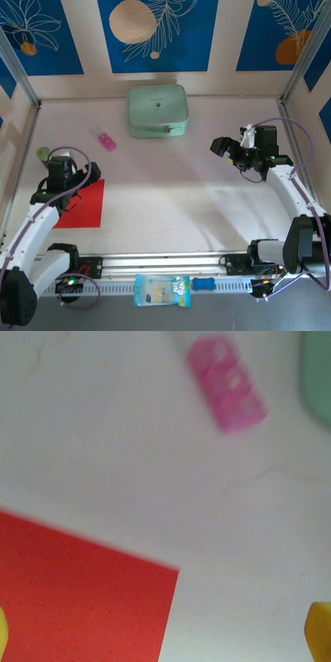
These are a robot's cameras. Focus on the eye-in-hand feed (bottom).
How much do the fingers need to go left or right to get in line with the small pink block at (226,382)? Answer: 63 millimetres to the right
What forward advance puts the fingertips level with the small pink block at (226,382)? Answer: about 210 millimetres
